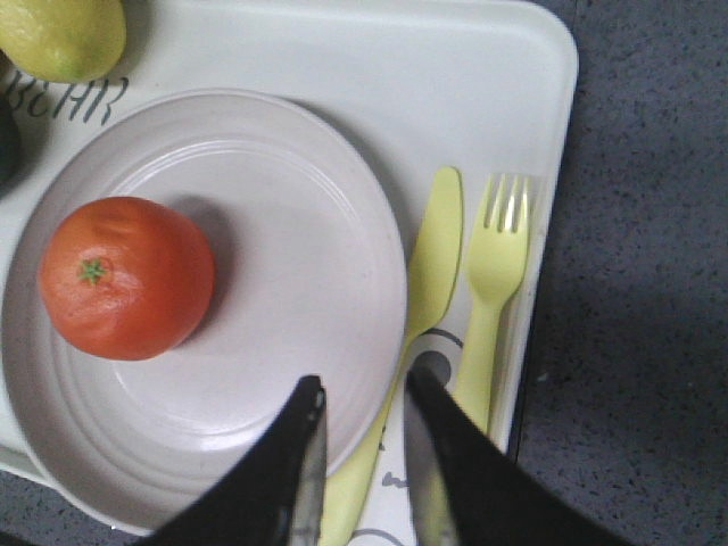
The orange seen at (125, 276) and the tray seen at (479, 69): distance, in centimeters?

18.3

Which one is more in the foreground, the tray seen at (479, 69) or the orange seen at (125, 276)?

orange

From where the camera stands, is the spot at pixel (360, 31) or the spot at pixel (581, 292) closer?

spot at pixel (581, 292)

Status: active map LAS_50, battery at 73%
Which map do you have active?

LAS_50

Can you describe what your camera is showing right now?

A pale plate holding a round orange-red fruit sits on a white tray beside a yellow knife and fork, with a yellow fruit-like object near the corner and dark gripper fingers in front.

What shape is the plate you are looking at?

The plate is round.

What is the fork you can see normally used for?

It is normally used for picking up food and eating it.

